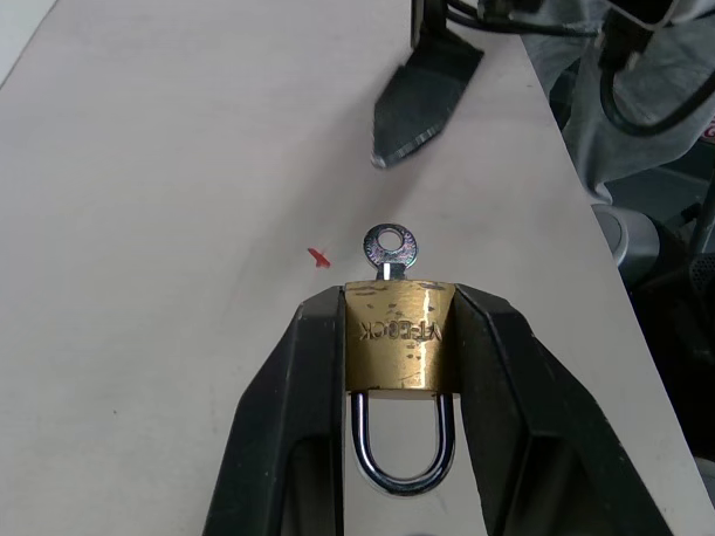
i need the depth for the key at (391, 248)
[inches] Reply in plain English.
The estimated depth of the key at (391, 248) from the camera is 4.4 in.
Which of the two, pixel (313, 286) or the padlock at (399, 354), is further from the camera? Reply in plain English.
Of the pair pixel (313, 286) and the padlock at (399, 354), the one farther out is pixel (313, 286).
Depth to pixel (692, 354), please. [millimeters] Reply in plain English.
In this image, the depth of pixel (692, 354) is roughly 309 mm.
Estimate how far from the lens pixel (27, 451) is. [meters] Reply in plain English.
Looking through the camera, pixel (27, 451) is about 0.172 m away.
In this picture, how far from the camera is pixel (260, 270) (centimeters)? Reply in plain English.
The camera is separated from pixel (260, 270) by 22.7 cm.
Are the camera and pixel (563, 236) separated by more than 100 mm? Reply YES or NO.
YES
